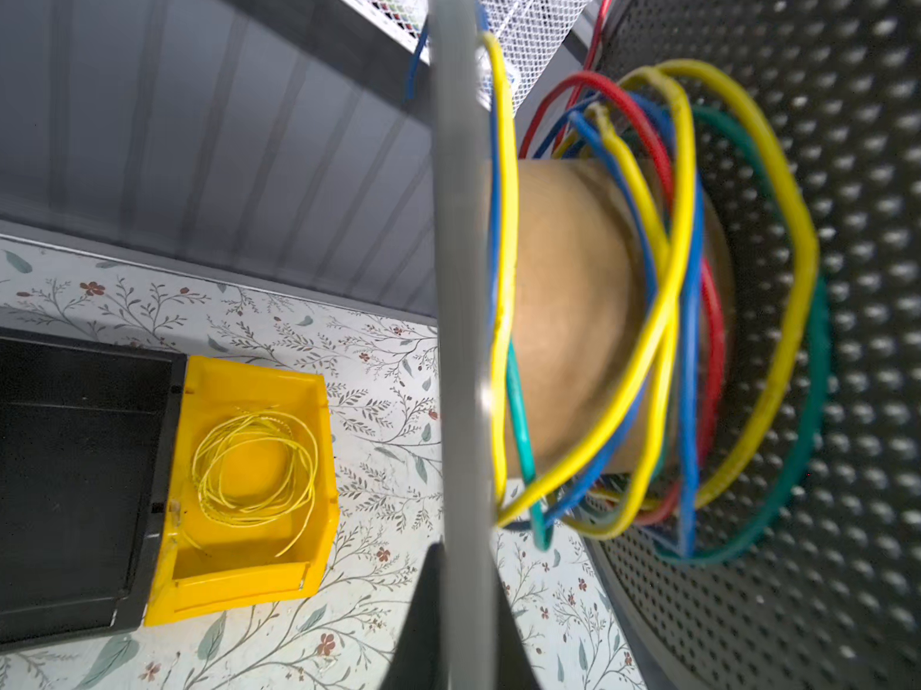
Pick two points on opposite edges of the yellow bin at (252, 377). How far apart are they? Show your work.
Actual size ≈ 12.5 cm
Edge pixels: (169, 489), (339, 518)
Size in pixels = √((339 − 169)² + (518 − 489)²) = 172 px
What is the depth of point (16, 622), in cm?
22.7
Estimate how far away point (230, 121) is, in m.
0.408
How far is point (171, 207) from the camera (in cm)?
45.6
